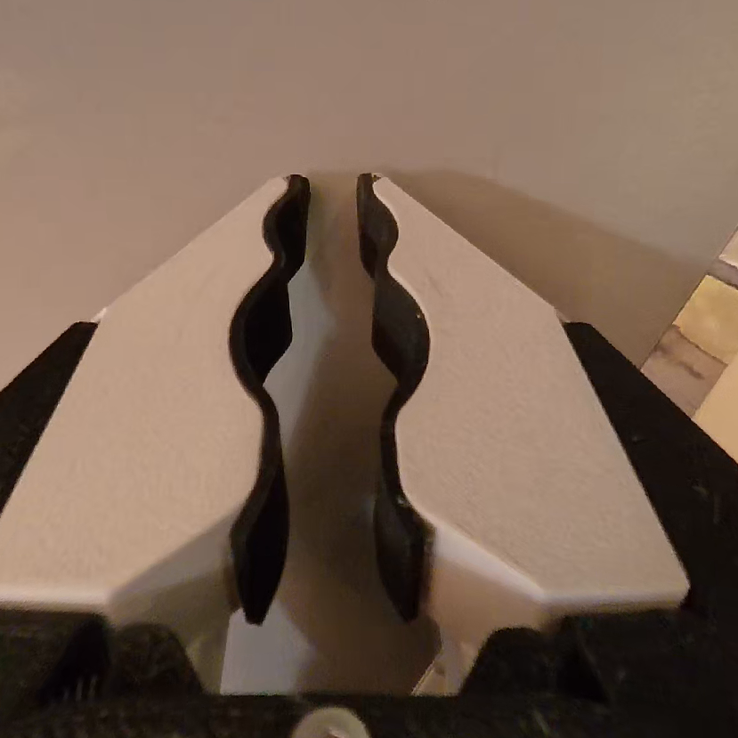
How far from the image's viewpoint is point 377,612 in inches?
5.68

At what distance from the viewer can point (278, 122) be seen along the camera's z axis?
0.150 m

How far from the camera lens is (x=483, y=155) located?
14.9cm

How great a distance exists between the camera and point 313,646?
0.144 metres

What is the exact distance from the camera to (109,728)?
0.181 feet

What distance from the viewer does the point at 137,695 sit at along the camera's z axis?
0.060 meters

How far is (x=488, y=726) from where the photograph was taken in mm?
57
